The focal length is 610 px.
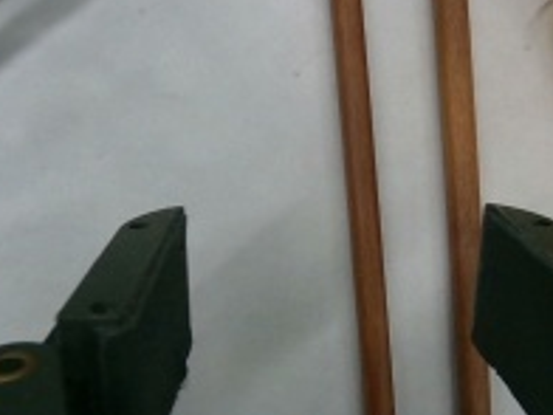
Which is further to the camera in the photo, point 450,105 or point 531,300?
point 450,105

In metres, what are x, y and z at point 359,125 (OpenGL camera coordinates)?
(0.019, 0.019, -0.140)

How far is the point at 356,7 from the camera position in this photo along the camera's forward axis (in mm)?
144

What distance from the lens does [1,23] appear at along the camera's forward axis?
14.0 centimetres

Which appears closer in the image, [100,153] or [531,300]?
[531,300]

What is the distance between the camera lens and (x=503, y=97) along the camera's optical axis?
0.477ft

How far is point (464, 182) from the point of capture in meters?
0.139

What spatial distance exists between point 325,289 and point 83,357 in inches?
2.95

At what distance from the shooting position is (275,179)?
0.139 m

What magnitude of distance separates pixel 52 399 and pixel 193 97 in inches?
3.60

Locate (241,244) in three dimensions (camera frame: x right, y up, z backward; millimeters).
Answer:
(-8, -8, -136)

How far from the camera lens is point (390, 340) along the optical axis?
0.442ft

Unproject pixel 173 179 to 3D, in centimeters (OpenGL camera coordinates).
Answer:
(-2.3, 0.6, -13.7)

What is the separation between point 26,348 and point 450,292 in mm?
96

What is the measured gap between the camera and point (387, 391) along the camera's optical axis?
132 mm

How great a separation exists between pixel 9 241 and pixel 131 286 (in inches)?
2.74

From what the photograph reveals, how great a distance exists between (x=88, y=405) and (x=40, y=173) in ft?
0.261

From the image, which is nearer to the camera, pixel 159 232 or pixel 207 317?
pixel 159 232

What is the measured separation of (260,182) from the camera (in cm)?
13.9

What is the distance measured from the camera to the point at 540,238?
0.279 feet

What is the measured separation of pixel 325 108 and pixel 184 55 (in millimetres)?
35
